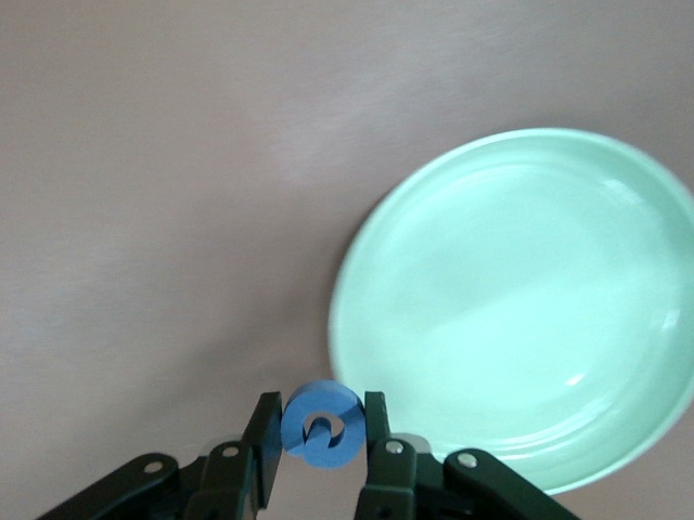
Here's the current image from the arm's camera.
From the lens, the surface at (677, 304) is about 22.6cm away.
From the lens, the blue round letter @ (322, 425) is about 15.3cm away.
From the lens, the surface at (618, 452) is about 23.1cm away.
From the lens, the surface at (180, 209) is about 22.1cm away.
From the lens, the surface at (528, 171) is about 21.6cm away.
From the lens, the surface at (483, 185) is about 21.8cm away.
